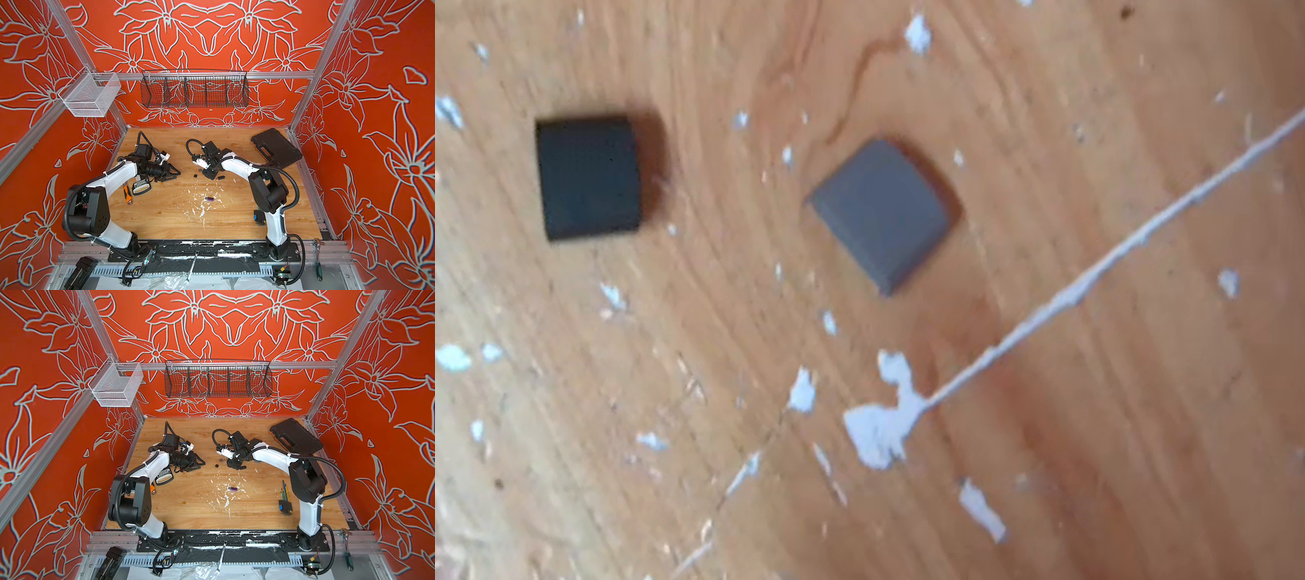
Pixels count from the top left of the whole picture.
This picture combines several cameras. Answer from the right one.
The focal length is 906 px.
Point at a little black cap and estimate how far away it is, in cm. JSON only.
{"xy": [591, 176], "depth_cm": 13.4}
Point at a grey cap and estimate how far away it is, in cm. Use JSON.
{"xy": [885, 212], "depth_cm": 13.9}
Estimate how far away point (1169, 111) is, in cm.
14.7
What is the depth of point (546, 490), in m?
0.14
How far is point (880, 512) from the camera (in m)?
0.15
